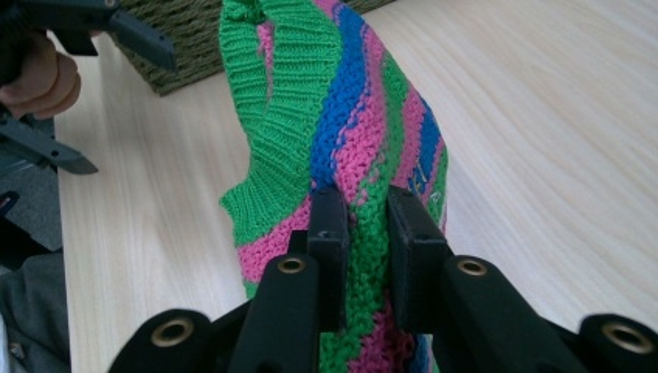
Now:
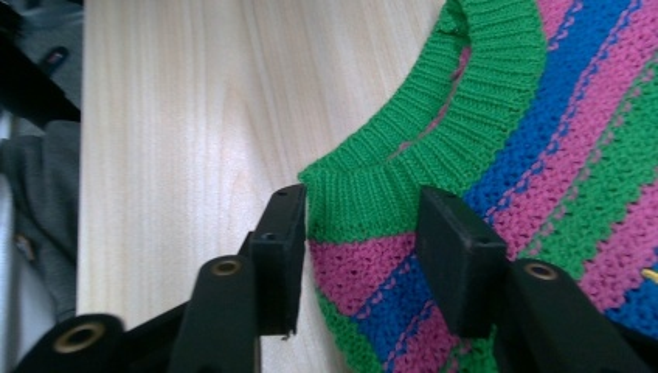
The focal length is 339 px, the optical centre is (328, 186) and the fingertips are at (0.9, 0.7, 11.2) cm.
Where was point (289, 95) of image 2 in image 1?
[176, 213]
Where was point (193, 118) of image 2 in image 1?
[126, 235]
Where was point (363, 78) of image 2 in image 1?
[212, 197]
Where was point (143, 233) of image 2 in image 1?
[106, 305]
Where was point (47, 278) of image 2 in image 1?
[35, 368]
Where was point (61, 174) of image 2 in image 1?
[40, 293]
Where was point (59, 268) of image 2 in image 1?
[44, 359]
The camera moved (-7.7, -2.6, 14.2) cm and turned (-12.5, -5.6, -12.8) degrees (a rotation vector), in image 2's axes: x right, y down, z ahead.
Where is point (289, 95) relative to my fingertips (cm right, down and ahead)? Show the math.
In image 1: (176, 213)
Lens distortion: small
Without the rotation = (176, 213) rotated by (12.5, 5.6, 12.8) degrees = (218, 109)
Parallax in x = 218 - 289 = -71 px
Pixels from centre = 218 - 328 = -110 px
Depth = (focal length * move right - pixels from centre * move ahead) / parallax = (339 * (-7.7) - (-110) * 14.2) / (-71) = (-2610.3 - (-1562)) / (-71) = -1048.3 / (-71) = 14.8 cm
Right of the camera = (x - centre x) * depth / focal length = (289 - 328) * 14.8 / 339 = -1.7 cm
Down from the camera = (y - centre y) * depth / focal length = (95 - 186) * 14.8 / 339 = -4.0 cm
Offset = (right, down, depth) - fingertips = (-1.7, -4.0, 14.8) - (0.9, 0.7, 11.2) = (-2.6, -4.7, 3.6) cm
Between the fingers? no
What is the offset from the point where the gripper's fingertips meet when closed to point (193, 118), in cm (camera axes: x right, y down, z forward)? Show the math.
In image 1: (126, 235)
Lens distortion: small, but the point shifts too little to triangulate reliably
Estimated depth ≈ 14.4 cm
Right of the camera = (x - centre x) * depth / focal length = (193 - 328) * 14.4 / 339 = -5.7 cm
Down from the camera = (y - centre y) * depth / focal length = (118 - 186) * 14.4 / 339 = -2.9 cm
Offset = (right, down, depth) - fingertips = (-5.7, -2.9, 14.4) - (0.9, 0.7, 11.2) = (-6.6, -3.6, 3.2) cm
Between the fingers? no
